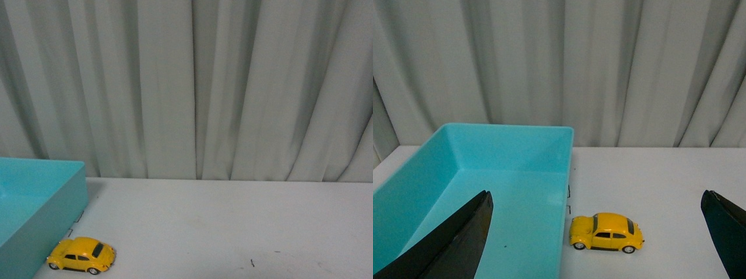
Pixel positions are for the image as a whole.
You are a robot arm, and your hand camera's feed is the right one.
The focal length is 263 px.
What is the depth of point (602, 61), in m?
0.497
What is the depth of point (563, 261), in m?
0.360
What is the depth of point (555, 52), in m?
0.495
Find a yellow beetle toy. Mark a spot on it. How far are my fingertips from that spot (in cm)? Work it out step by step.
Where the fingertips would meet: at (592, 193), depth ≈ 10.2 cm
Yellow beetle toy: at (607, 231), depth ≈ 35.9 cm
Forward = object depth - fingertip depth = 35.9 - 10.2 = 25.7 cm
Right of the fingertips ≈ 4.3 cm
Down from the fingertips ≈ 10.7 cm
Straight-line distance = sqrt(forward^2 + right^2 + down^2) = sqrt(25.7^2 + 4.3^2 + 10.7^2) = 28.2 cm
